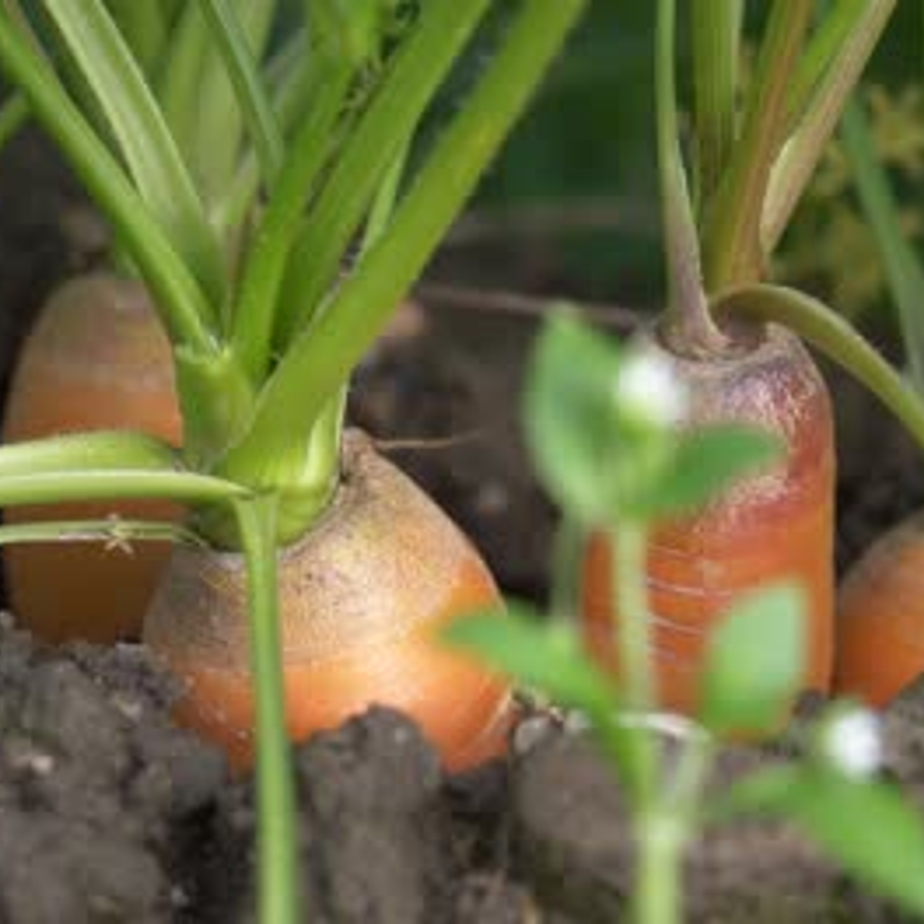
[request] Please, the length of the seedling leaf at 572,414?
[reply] 0.019m
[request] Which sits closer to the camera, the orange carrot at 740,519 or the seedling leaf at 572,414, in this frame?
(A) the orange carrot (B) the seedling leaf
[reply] (B)
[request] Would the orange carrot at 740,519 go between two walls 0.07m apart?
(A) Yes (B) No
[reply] (A)
